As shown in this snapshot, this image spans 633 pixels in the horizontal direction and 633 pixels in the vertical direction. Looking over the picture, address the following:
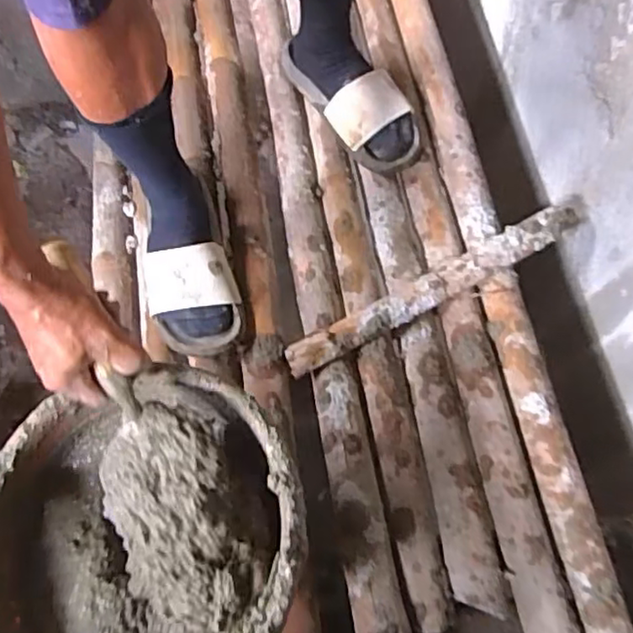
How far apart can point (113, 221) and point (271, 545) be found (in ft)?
1.700

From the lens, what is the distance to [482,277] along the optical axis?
0.806m

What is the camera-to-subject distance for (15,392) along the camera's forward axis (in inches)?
97.83

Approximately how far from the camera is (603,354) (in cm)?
87.8

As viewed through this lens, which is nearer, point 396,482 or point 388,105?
point 396,482

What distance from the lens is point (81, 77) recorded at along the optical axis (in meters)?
0.545

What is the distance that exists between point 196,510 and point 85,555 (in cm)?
15.2

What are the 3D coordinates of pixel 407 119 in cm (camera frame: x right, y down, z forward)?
(12.2, -27.0, 90.8)

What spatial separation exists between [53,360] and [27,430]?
11.2cm

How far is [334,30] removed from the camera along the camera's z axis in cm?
86.5

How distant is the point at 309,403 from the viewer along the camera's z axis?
766 millimetres

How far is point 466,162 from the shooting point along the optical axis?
892 mm

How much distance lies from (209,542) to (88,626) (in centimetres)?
14.7

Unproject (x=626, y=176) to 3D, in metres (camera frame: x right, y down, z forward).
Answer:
(0.368, -0.165, 0.798)

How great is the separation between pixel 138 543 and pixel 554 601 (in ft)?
1.417

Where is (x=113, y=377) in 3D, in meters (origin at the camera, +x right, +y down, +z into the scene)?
(-0.156, 0.047, 0.474)

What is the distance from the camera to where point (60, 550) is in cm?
53.0

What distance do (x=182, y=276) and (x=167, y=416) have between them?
284 mm

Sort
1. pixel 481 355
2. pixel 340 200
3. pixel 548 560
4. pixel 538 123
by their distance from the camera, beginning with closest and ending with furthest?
1. pixel 548 560
2. pixel 481 355
3. pixel 340 200
4. pixel 538 123

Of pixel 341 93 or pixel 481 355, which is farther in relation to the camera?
pixel 341 93

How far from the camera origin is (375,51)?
3.323ft

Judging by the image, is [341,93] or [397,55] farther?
[397,55]

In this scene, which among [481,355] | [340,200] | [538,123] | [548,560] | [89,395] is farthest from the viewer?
[538,123]
